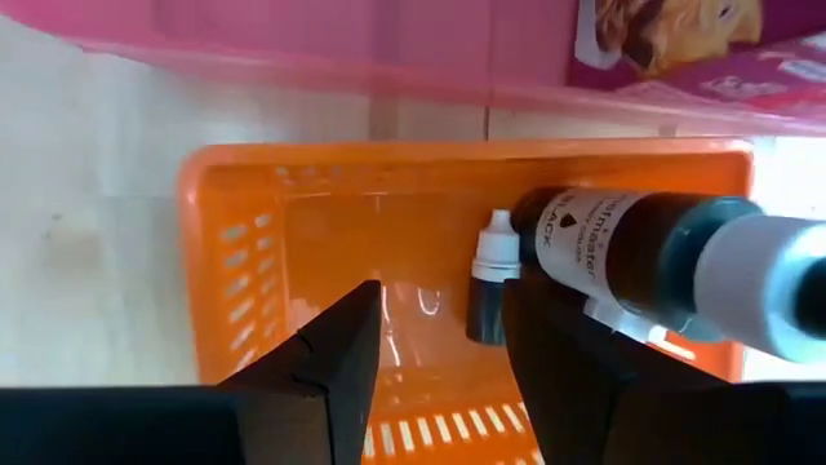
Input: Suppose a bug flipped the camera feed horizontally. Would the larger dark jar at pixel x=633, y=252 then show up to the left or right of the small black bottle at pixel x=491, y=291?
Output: Left.
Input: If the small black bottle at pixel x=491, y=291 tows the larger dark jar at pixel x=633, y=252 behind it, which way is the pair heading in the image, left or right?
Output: Left.
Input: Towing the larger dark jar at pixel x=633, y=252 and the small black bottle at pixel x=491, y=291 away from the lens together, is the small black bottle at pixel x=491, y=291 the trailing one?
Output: No.
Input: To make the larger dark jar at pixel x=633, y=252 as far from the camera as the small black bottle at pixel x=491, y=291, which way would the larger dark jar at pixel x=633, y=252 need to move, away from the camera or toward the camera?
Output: Away from the camera.
